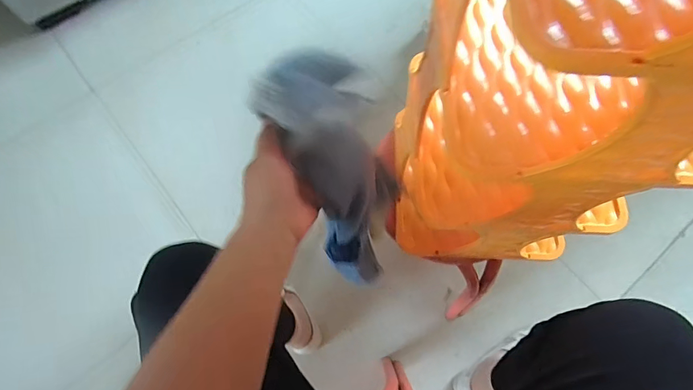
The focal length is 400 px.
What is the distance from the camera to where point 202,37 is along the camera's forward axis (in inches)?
41.81

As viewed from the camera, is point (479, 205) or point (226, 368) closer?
point (226, 368)

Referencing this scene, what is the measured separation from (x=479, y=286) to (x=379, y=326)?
0.802 feet

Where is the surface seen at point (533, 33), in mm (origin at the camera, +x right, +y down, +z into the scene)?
(105, -90, 223)

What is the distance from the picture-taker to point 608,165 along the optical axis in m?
0.315

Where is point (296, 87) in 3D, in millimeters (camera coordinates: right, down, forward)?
(-43, -92, 343)

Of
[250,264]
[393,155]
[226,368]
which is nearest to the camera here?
[226,368]

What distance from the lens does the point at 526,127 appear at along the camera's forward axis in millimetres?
369

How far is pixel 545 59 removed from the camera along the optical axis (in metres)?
0.220

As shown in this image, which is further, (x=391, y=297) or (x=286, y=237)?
(x=391, y=297)

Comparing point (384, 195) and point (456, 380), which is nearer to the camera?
point (384, 195)

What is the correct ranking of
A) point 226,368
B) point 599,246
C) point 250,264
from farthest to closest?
1. point 599,246
2. point 250,264
3. point 226,368

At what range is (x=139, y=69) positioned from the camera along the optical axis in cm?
102.1

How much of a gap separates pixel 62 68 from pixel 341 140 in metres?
1.044

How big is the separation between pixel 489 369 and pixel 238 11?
1056 mm

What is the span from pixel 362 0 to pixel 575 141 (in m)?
0.962

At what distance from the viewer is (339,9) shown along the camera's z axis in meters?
1.152

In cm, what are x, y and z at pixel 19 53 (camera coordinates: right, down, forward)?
(-87.9, -38.2, 107.6)

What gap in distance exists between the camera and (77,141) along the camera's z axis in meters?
0.995

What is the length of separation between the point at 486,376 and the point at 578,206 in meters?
0.432

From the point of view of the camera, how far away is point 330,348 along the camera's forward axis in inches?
31.53

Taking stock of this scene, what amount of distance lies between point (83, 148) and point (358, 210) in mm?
896

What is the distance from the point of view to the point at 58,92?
3.405 ft
